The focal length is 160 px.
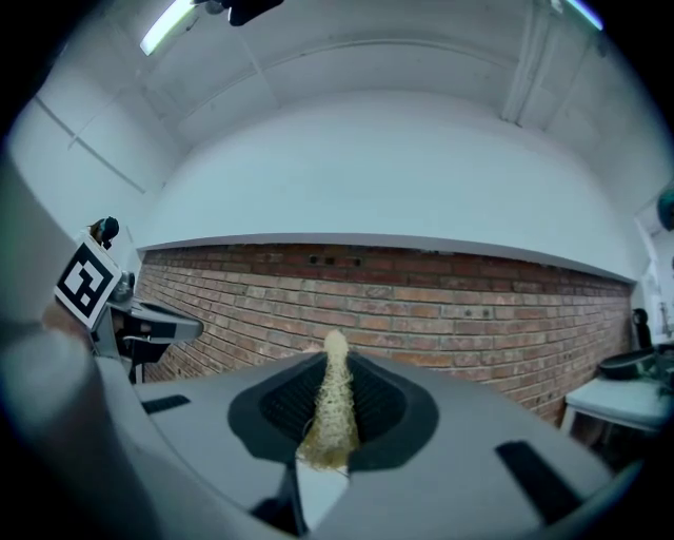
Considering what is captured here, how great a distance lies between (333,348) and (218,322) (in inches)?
33.32

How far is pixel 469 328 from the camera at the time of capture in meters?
0.481

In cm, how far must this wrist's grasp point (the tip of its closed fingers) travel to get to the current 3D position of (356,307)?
49.1

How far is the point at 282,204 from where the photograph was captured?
0.630 m

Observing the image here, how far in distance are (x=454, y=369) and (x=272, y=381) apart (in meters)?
0.661

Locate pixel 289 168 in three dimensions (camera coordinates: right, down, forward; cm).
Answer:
(-25.7, -53.4, 70.7)

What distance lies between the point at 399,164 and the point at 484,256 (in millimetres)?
547

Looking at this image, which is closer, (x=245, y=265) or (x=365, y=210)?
(x=365, y=210)

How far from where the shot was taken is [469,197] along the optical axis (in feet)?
1.609

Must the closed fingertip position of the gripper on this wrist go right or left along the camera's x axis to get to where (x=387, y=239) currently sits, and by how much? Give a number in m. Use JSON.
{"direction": "right", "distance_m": 0.175}

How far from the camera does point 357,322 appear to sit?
569mm

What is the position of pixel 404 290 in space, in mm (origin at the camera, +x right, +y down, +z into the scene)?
(247, 67, 572)

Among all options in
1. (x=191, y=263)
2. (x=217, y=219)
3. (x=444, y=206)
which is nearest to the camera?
(x=444, y=206)

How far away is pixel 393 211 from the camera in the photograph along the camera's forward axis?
20.69 inches

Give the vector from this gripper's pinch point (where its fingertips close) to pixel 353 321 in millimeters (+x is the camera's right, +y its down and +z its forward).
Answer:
(59, 126, 466)

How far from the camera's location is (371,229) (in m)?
0.520

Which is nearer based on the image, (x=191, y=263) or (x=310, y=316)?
(x=310, y=316)

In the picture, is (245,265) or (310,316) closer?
(310,316)

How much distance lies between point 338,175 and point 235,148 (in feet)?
3.613

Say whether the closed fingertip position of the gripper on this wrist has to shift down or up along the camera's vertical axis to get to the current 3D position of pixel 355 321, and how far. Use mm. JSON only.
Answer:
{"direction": "down", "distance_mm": 126}

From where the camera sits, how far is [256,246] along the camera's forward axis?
76.5 cm

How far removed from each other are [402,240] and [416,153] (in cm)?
47.3

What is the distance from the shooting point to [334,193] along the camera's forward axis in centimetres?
59.5

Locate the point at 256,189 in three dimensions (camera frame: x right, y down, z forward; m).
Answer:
(-0.424, -0.427, 0.706)

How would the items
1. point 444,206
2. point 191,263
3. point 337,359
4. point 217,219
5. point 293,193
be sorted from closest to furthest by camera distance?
point 337,359 < point 444,206 < point 293,193 < point 217,219 < point 191,263

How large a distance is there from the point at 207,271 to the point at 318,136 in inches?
40.59

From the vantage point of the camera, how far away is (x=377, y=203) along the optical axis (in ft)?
1.794
